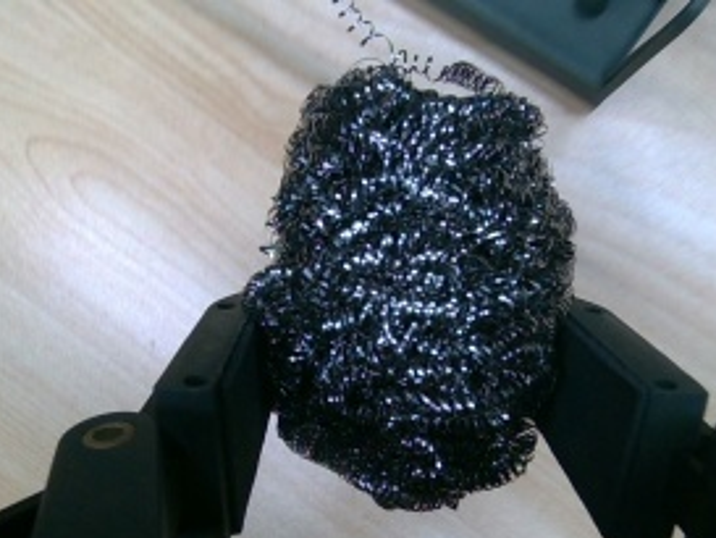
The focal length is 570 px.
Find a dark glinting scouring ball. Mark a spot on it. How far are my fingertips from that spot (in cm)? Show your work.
Where the fingertips would meet: at (400, 347), depth ≈ 11.2 cm
Dark glinting scouring ball: at (407, 297), depth ≈ 7.2 cm
Forward = object depth - fingertip depth = 7.2 - 11.2 = -4.0 cm
Right of the fingertips ≈ -0.2 cm
Down from the fingertips ≈ -0.9 cm
Straight-line distance = √(forward² + right² + down²) = √((-4.0)² + (-0.2)² + (-0.9)²) = 4.1 cm
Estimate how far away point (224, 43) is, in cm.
19.5
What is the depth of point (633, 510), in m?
0.075
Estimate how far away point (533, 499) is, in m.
0.192
